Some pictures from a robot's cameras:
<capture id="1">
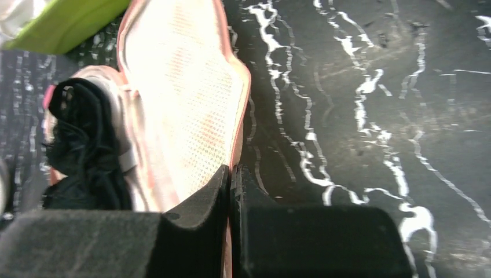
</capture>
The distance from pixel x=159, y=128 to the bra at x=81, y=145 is 11.5 cm.
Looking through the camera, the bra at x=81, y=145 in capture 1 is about 30.5 cm away.
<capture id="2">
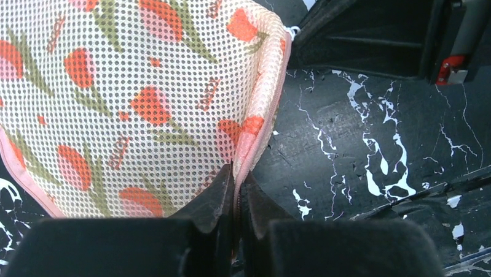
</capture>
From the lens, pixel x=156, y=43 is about 15.3 cm away.
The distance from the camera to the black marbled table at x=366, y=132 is 22.5 cm.
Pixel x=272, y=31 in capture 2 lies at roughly 15.3 cm from the camera.
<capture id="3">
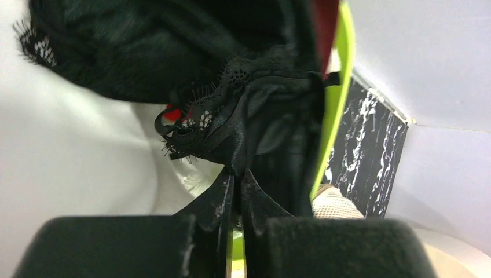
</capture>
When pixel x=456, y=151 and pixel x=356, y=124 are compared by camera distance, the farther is pixel x=456, y=151.
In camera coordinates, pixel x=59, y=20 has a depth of 16.5 cm.
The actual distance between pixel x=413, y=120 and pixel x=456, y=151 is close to 11.7 cm.
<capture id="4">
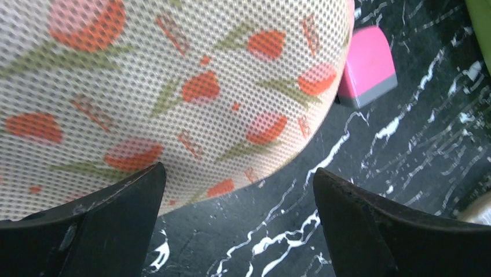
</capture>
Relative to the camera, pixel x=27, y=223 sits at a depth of 6.4 cm.
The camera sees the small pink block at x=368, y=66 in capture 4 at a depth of 18.3 cm.
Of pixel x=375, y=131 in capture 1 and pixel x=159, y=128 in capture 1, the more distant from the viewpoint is pixel x=159, y=128 in capture 1.
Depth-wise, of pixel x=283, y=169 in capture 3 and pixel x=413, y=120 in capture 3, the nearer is pixel x=283, y=169 in capture 3.
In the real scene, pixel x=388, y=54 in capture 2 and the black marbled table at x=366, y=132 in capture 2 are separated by 9.6 cm, point to point.
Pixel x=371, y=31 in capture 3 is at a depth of 34.2 cm.
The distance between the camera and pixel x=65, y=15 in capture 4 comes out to 9.3 cm.
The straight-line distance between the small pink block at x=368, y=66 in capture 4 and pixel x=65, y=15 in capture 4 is 18.3 cm.
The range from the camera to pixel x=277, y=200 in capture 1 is 21.2 cm.
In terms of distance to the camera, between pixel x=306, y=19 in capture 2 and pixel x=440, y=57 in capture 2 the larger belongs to pixel x=306, y=19 in capture 2.
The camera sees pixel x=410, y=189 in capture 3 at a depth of 65.4 cm.
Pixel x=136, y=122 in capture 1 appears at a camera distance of 29.3 cm.
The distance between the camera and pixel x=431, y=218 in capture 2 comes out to 24.0 cm.
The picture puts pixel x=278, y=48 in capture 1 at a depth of 23.4 cm.
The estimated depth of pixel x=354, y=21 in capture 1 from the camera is 20.2 cm.
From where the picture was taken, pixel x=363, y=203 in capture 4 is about 8.9 cm away.
